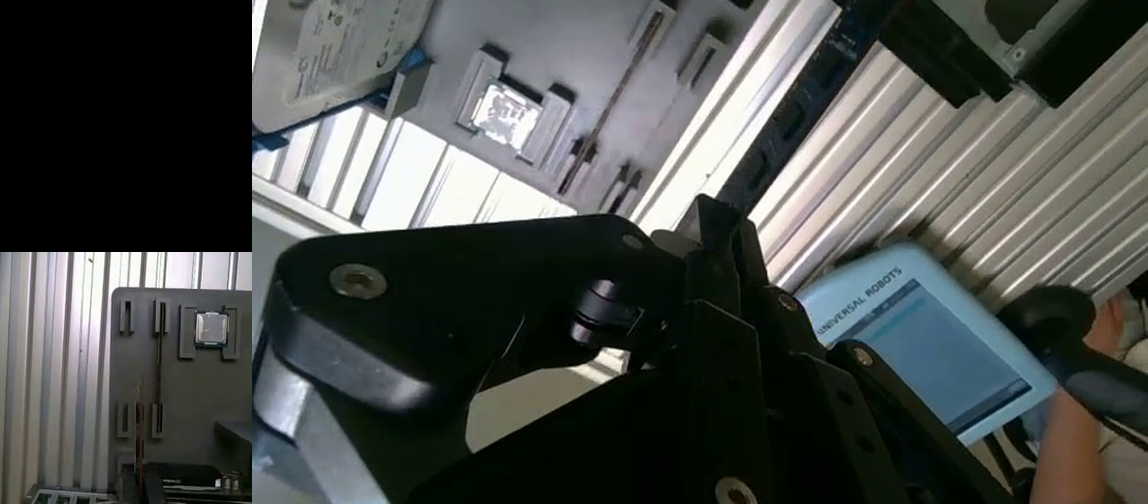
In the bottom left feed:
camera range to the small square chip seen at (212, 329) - 37.3cm.
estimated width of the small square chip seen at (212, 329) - 3.5cm.
